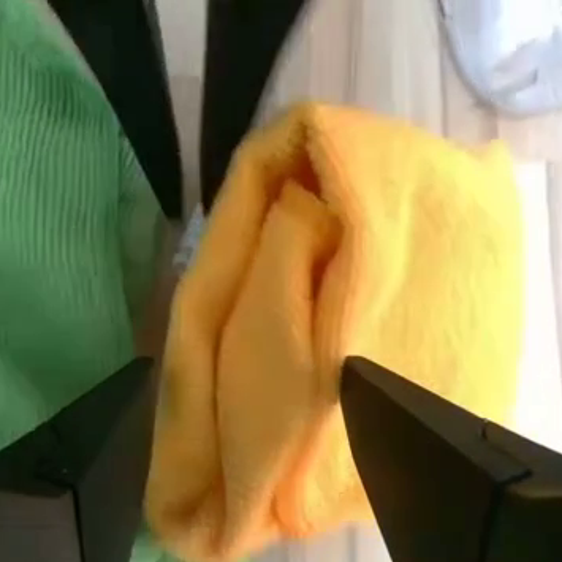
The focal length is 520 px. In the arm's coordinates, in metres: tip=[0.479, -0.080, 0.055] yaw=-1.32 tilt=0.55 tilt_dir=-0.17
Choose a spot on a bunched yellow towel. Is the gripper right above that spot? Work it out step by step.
Bunched yellow towel: pixel (339, 301)
Going straight down, the gripper lands at: (257, 374)
Offset right in the image ≈ 0.014 m
Offset up in the image ≈ 0.015 m
Image right, in the arm's axes = (cos(yaw), sin(yaw)) = (cos(-1.32), sin(-1.32)) = (0.248, -0.969)
Image up, in the arm's axes = (-sin(yaw), cos(yaw)) = (0.969, 0.248)
Move = offset right × image right + offset up × image up = 0.014 × (0.248, -0.969) + 0.015 × (0.969, 0.248) = (0.018, -0.010) m
Target = tip + move = (0.479, -0.080) + (0.018, -0.010) = (0.497, -0.090) m
Distance to move = √(0.018² + (-0.010)²) = 0.021 m
Lined up (within 0.02 m)? 0.021 ≥ 0.02, so no
